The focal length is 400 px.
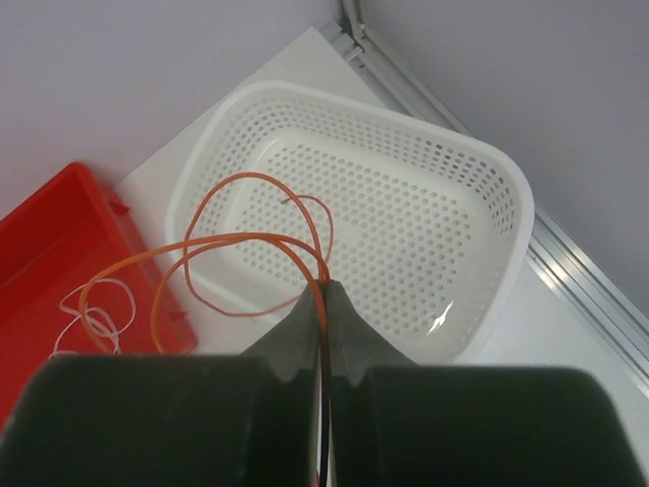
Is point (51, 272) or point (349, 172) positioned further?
point (51, 272)

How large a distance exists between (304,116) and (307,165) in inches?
2.46

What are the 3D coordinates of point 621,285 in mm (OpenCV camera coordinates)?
(322, 40, 427)

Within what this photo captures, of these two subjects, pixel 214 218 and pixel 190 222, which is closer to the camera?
pixel 190 222

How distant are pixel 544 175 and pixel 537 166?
1.1 centimetres

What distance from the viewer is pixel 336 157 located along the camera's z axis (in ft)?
1.654

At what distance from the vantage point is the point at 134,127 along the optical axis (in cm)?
52.3

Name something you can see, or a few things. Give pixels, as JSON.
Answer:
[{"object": "orange cable", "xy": [243, 236]}]

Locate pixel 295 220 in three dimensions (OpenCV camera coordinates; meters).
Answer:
(-0.038, -0.035, 0.498)

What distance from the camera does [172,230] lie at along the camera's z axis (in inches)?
17.36

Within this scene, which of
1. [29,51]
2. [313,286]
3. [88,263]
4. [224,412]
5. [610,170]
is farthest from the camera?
[88,263]

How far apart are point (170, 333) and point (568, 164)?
438 millimetres

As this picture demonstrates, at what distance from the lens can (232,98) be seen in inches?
18.09

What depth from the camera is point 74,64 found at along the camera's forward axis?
41.7 cm

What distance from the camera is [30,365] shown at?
0.547 metres

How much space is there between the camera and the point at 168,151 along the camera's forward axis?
574mm

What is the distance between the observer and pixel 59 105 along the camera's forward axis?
1.450ft

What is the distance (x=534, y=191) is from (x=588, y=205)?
3.00 inches
